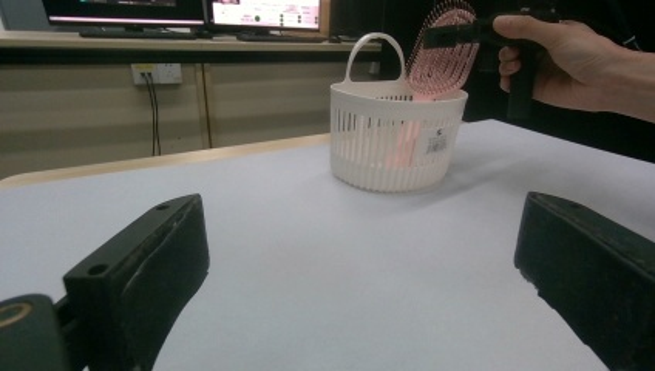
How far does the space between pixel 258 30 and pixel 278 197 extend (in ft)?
5.322

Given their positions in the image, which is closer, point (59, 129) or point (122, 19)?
point (59, 129)

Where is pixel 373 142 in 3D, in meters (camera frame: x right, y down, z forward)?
(0.045, -0.043, 0.337)

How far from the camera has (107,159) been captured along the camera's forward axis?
1.307 metres

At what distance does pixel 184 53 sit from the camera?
1.246 m

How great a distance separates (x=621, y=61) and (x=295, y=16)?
5.702ft

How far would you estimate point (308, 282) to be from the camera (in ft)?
0.772

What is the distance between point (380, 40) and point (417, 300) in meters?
1.546

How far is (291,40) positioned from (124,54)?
0.721 meters

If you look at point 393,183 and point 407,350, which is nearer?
point 407,350

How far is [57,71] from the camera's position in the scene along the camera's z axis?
112.2 centimetres

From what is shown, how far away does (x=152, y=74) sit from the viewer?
1.253 meters

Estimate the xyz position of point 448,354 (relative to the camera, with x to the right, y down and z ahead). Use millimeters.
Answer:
(68, 96, 189)

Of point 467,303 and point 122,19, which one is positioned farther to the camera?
point 122,19

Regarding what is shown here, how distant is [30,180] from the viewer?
39.2 cm

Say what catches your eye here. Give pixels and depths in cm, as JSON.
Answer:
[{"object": "basket", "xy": [397, 147], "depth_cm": 33.4}]

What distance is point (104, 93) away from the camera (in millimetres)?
1211

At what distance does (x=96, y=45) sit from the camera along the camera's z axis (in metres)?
1.126
